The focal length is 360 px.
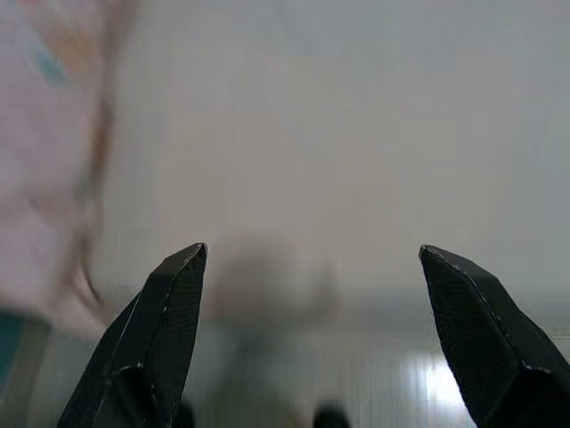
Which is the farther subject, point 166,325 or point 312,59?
point 312,59

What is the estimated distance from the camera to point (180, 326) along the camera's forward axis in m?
0.083

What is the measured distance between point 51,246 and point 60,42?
0.226m

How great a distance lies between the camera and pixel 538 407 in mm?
66

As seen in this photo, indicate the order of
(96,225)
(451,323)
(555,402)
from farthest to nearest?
(96,225) → (451,323) → (555,402)

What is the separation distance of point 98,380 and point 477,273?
0.084m

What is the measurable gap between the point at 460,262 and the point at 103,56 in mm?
376

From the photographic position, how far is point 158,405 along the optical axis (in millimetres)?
72

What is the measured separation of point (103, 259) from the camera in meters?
0.266

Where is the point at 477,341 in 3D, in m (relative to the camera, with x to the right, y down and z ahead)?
(0.043, 0.029, 0.079)

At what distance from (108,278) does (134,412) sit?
217 millimetres

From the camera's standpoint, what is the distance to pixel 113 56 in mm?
348

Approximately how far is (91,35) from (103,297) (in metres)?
0.270

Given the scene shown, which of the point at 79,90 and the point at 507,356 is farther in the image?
the point at 79,90

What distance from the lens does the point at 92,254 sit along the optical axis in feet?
0.884

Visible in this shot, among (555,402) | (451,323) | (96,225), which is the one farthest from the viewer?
(96,225)

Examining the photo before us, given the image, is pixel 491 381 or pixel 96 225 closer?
pixel 491 381

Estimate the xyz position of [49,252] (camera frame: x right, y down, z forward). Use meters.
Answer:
(-0.179, 0.033, 0.273)

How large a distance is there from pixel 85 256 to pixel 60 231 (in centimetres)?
3.1

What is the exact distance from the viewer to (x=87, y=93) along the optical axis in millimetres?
333

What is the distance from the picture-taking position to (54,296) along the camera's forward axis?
26.2 centimetres

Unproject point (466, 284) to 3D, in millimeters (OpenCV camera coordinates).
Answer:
(43, 18, 84)

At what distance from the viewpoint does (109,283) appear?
10.31 inches
